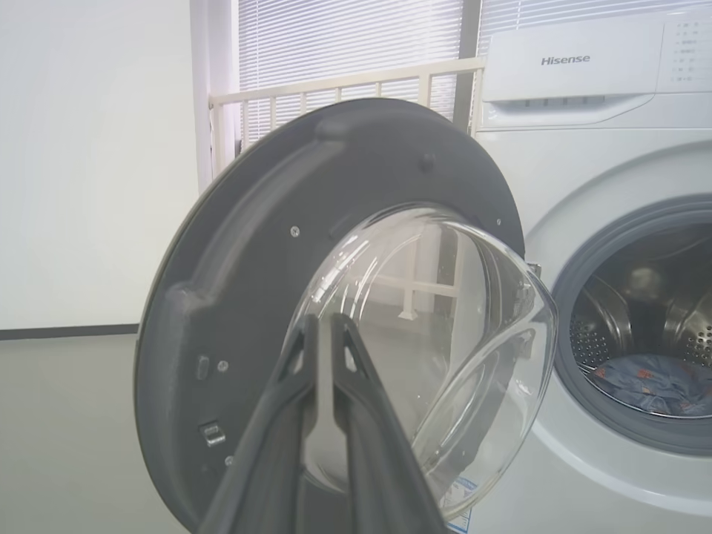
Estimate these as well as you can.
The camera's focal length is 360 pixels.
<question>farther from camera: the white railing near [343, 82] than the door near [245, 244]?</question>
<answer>yes</answer>
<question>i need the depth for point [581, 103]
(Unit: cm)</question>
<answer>45.9 cm</answer>
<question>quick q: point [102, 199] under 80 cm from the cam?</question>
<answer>no</answer>
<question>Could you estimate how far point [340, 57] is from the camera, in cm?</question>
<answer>152.2 cm</answer>
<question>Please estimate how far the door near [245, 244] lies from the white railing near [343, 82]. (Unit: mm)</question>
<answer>1458 mm</answer>
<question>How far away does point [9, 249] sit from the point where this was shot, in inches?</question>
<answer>48.0 in</answer>
